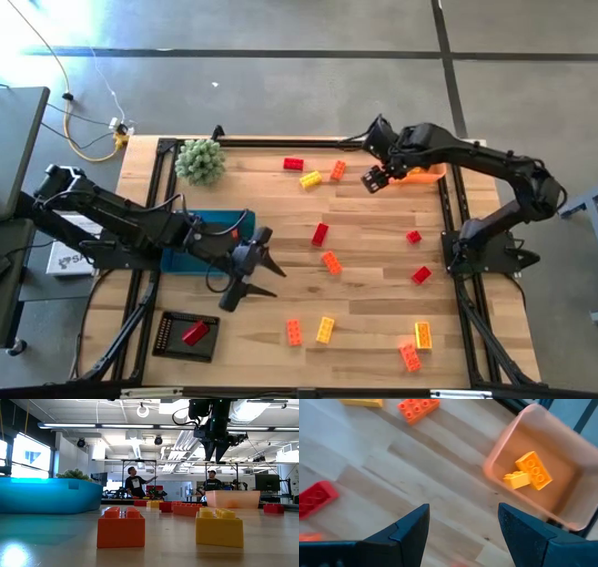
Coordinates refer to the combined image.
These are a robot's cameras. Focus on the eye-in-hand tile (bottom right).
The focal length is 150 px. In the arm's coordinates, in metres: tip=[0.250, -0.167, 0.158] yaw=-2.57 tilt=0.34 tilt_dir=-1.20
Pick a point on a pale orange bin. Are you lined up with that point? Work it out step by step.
Pale orange bin: pixel (542, 445)
Going straight down, the gripper lands at: (451, 491)
Error right in the picture ~ 0.179 m
Error up in the picture ~ 0.088 m
Picture right, in the arm's axes = (cos(yaw), sin(yaw)) = (cos(-2.57), sin(-2.57)) = (-0.841, -0.541)
Picture up, in the arm's axes = (-sin(yaw), cos(yaw)) = (0.541, -0.841)
Move = error right * picture right + error up * picture up = 0.179 * (-0.841, -0.541) + 0.088 * (0.541, -0.841) = (-0.103, -0.171) m
Goal = tip + move = (0.250, -0.167) + (-0.103, -0.171) = (0.147, -0.338) m
Distance to move = sqrt((-0.103)**2 + (-0.171)**2) = 0.200 m
Lined up (within 0.02 m)? 0.200 >= 0.02, so no
